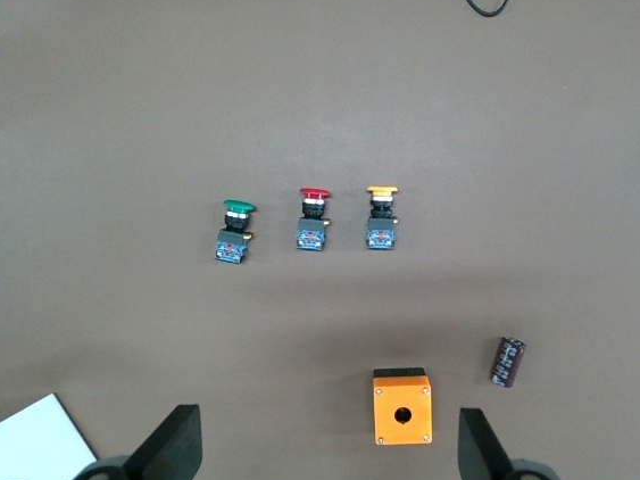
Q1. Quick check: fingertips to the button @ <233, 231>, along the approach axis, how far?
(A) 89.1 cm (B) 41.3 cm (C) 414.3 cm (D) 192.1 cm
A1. B

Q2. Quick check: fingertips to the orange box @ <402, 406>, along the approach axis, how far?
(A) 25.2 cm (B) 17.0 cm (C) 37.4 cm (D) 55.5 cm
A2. C

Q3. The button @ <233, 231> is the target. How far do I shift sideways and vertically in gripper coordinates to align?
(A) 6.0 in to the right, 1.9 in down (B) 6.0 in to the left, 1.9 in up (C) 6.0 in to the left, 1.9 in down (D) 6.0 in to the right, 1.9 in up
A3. B

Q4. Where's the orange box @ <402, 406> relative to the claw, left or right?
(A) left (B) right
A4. B

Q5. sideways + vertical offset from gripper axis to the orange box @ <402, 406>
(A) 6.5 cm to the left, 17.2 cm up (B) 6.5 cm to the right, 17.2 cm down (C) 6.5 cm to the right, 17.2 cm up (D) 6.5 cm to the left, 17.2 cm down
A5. B

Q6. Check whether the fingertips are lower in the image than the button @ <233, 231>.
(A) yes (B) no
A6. A

